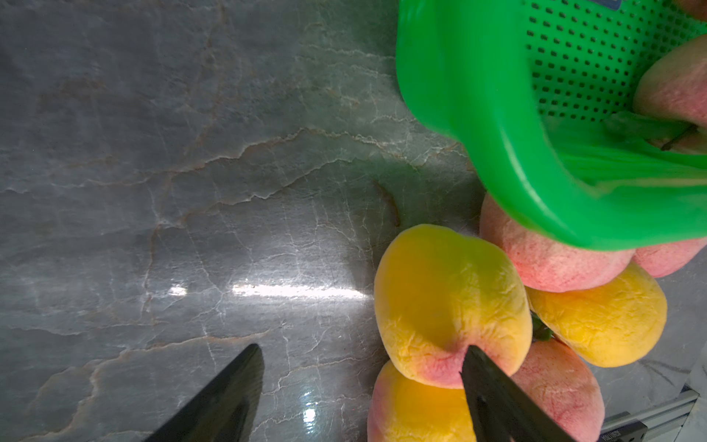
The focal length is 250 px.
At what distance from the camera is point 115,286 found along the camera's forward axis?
11.4cm

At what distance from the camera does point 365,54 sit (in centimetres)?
12.5

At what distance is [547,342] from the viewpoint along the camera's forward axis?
7.51 inches

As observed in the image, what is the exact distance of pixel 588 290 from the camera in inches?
6.27

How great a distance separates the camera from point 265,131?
0.119 metres

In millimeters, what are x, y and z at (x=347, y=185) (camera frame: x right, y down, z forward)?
(-6, -18, 139)

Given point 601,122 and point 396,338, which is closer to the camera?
point 396,338

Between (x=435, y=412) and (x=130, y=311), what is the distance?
0.160 m

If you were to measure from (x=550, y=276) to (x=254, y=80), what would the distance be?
17.2cm

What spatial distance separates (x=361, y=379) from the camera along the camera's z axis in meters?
0.180

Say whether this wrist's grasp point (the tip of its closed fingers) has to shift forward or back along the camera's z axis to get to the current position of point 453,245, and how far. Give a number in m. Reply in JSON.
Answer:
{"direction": "forward", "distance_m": 0.021}

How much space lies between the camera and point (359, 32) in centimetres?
12.2

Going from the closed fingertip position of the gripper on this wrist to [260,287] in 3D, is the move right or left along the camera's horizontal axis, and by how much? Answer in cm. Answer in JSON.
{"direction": "left", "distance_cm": 5.5}

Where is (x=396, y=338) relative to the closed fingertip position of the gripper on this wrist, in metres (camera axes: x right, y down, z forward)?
(0.017, 0.000, 0.016)

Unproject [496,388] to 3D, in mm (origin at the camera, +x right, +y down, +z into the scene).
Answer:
(40, 46, 72)

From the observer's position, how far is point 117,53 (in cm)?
9.5

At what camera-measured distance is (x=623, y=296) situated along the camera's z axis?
0.503ft

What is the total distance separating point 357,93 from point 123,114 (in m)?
0.102

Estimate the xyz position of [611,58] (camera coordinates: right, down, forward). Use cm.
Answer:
(18.3, -10.9, 17.7)

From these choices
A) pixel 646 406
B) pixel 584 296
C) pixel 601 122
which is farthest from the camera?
pixel 646 406

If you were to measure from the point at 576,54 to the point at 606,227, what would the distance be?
16.8 centimetres

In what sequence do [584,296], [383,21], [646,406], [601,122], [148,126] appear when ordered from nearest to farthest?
[148,126] < [383,21] < [584,296] < [601,122] < [646,406]

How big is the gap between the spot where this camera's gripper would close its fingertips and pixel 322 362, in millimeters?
83

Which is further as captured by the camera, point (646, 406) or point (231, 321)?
point (646, 406)

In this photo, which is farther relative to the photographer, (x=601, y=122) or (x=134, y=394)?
(x=601, y=122)

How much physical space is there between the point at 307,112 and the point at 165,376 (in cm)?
15.1

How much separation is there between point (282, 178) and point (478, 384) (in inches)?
4.52
